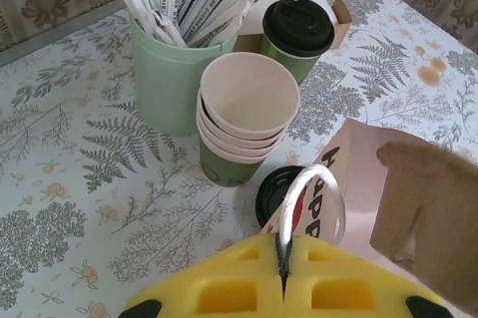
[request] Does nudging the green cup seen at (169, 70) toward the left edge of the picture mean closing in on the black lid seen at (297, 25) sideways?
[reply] no
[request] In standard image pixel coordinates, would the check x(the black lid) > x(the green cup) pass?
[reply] yes
